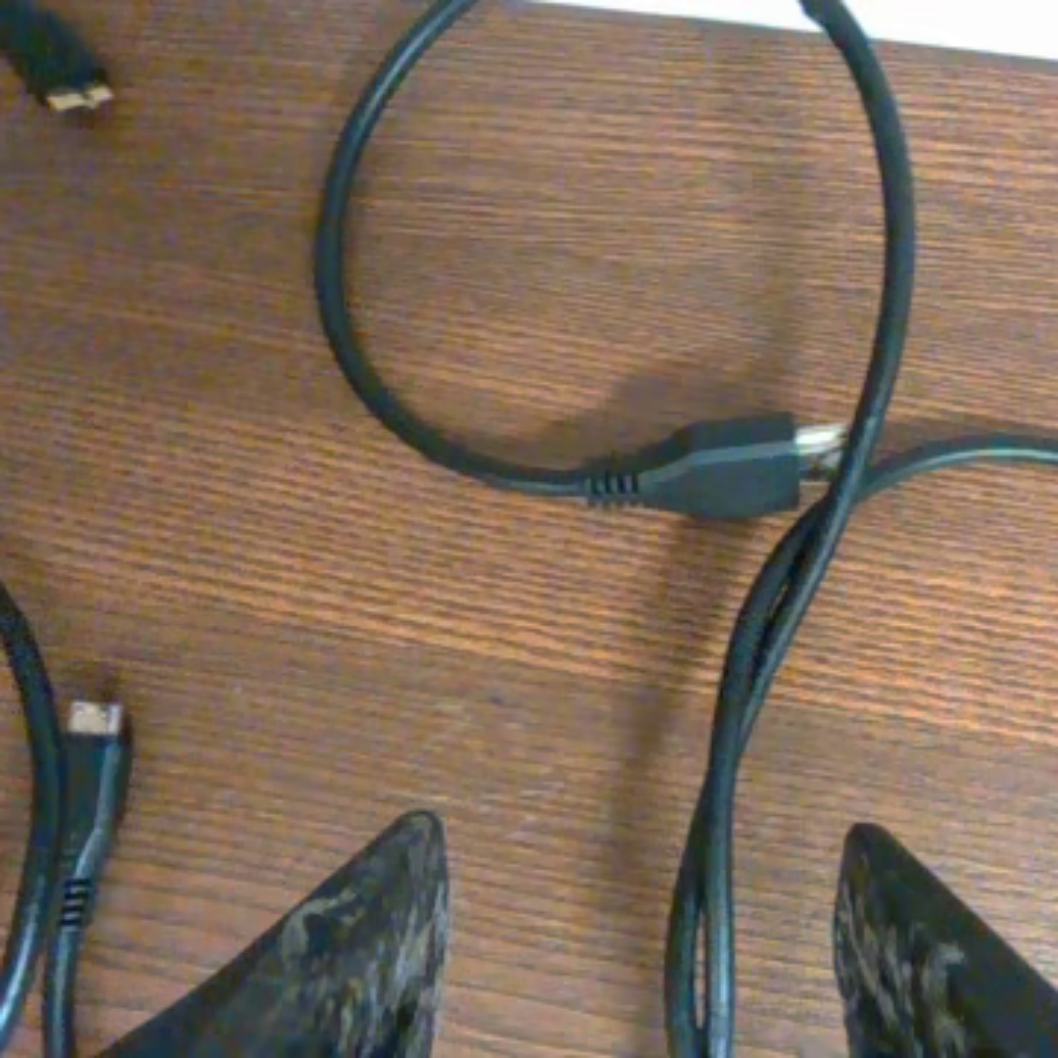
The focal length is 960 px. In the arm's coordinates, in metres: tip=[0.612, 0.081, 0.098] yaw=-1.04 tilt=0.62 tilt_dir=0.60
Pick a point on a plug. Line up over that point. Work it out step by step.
Plug: at (718, 468)
Going straight down, the gripper lands at: (681, 773)
Error right in the image ~ 0.007 m
Error up in the image ~ 0.060 m
Image right, in the arm's axes = (cos(yaw), sin(yaw)) = (cos(-1.04), sin(-1.04)) = (0.506, -0.862)
Image up, in the arm's axes = (-sin(yaw), cos(yaw)) = (0.862, 0.506)
Move = error right * image right + error up * image up = 0.007 * (0.506, -0.862) + 0.060 * (0.862, 0.506) = (0.055, 0.024) m
New position = tip + move = (0.612, 0.081) + (0.055, 0.024) = (0.667, 0.105) m
Distance to move = sqrt(0.055**2 + 0.024**2) = 0.060 m
Lined up already (within 0.02 m)? 0.060 >= 0.02, so no
